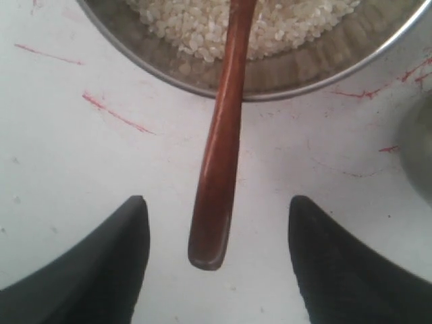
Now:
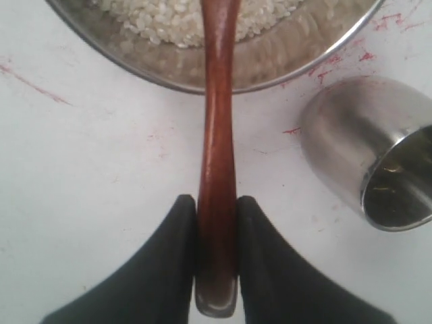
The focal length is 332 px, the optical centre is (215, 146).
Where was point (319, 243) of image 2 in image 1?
out of view
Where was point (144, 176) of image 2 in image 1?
hidden
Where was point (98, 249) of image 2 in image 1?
[185, 278]
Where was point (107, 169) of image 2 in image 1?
[188, 194]
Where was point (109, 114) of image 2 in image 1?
[186, 140]
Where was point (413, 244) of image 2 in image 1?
out of view
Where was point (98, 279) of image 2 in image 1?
[187, 311]
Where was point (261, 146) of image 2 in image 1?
[352, 168]
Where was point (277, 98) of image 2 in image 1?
[365, 111]
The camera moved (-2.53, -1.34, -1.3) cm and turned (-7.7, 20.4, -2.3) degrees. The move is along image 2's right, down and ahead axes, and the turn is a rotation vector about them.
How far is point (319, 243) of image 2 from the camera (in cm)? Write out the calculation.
Same point in image 1: out of view, so can't triangulate
Depth by eye ≈ 29.7 cm
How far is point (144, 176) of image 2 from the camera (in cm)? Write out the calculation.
Same point in image 1: hidden, so can't triangulate
Depth by eye ≈ 22.3 cm
